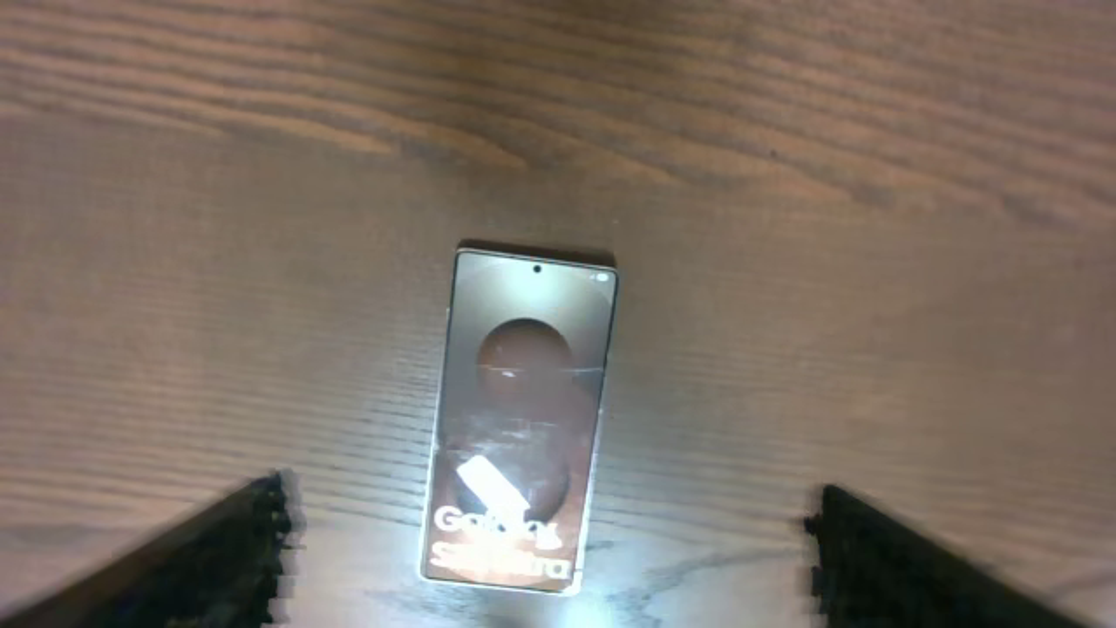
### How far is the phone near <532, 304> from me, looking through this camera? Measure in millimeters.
265

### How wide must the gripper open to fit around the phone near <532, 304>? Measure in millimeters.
76

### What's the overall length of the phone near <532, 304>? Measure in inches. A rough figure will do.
6

